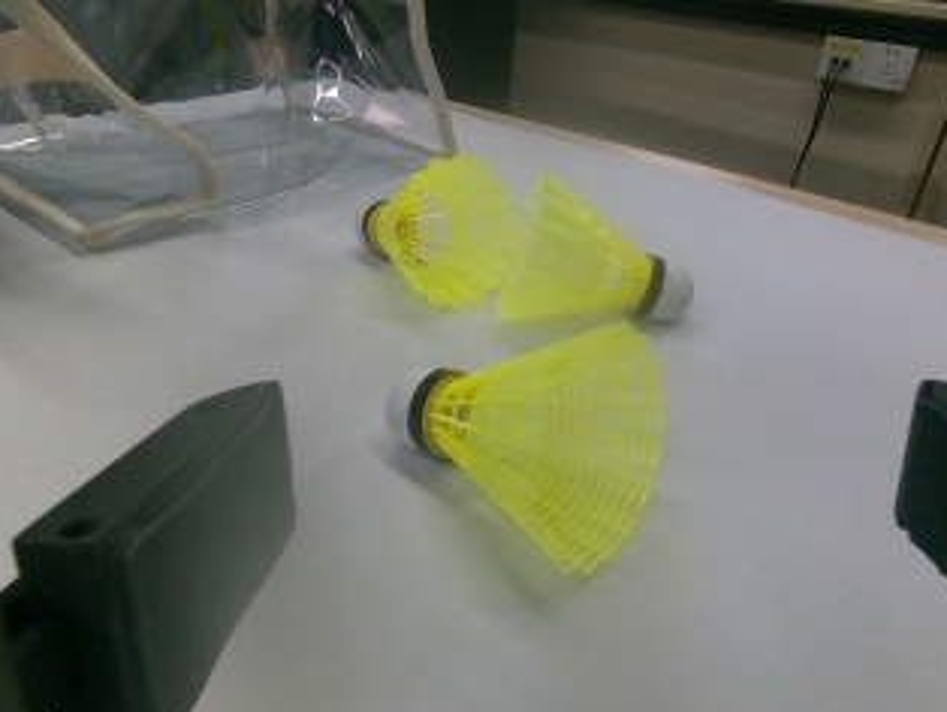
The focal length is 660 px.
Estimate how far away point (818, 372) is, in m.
0.262
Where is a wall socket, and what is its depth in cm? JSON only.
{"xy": [882, 61], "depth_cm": 128.4}
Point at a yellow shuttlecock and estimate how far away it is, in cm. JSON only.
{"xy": [574, 429], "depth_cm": 19.4}
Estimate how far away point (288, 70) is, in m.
0.406
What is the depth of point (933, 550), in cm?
8.7
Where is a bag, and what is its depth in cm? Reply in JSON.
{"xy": [236, 79], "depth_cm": 39.7}
